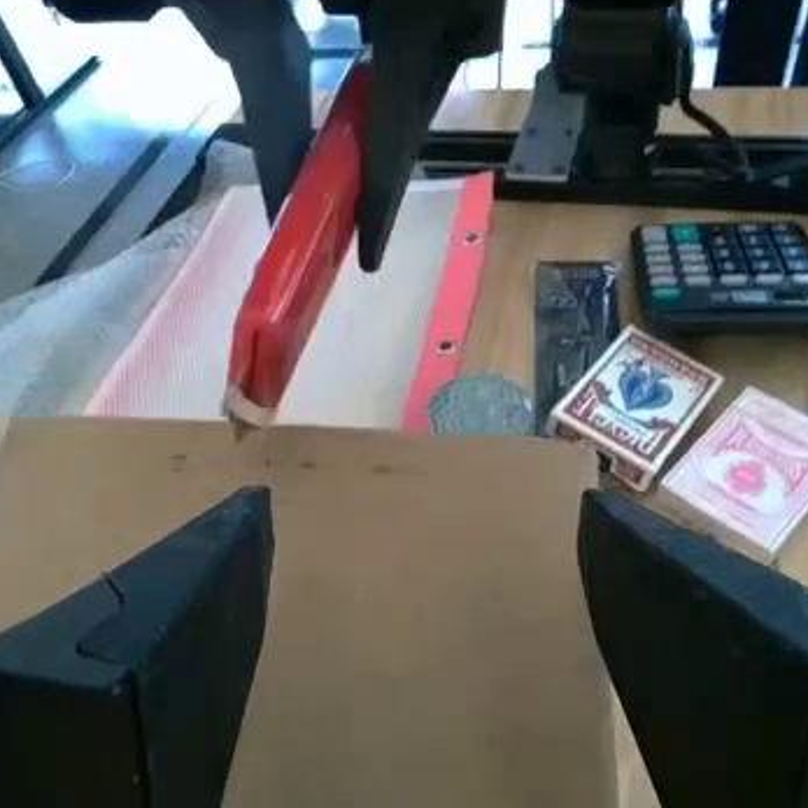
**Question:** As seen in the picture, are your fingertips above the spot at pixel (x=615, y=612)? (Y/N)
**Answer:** Y

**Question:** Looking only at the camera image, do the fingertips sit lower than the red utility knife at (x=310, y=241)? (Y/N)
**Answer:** Y

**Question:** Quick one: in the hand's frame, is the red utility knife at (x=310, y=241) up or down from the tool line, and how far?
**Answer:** up 31 mm

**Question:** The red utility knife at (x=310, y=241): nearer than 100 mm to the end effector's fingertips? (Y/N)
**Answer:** Y

